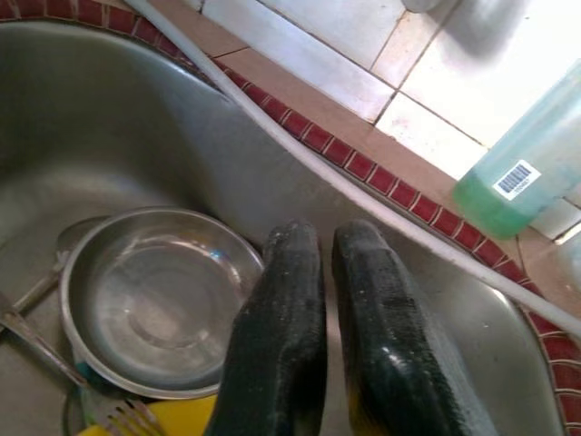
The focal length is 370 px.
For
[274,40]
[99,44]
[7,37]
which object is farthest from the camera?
[274,40]

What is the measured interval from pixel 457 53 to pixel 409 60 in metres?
0.036

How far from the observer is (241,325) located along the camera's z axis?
0.063 metres

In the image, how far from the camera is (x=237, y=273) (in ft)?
1.109

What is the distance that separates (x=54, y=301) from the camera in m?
0.267

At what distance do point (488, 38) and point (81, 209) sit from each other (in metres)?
0.363

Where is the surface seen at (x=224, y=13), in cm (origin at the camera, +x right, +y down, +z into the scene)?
(-5.9, -18.3, 32.9)

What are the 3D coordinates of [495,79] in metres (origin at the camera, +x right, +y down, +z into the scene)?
(0.164, -0.106, 0.285)

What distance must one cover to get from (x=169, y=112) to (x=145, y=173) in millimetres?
69

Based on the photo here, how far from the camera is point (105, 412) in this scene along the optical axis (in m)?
0.225

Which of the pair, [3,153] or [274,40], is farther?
[274,40]

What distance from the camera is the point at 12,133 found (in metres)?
0.270

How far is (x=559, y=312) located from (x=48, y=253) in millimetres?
372

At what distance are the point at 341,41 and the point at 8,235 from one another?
12.26 inches

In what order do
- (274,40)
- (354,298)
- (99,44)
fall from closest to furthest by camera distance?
(354,298), (99,44), (274,40)

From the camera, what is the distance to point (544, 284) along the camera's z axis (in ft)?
0.875

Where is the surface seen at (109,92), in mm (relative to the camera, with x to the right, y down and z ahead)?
(-144, -98, 291)

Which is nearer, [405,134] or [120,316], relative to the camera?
[120,316]

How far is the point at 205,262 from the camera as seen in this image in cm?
33.6

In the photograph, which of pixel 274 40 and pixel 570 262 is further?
pixel 274 40

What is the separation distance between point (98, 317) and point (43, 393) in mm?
56

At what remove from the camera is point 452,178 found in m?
0.330

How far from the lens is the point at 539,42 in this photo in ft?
0.866
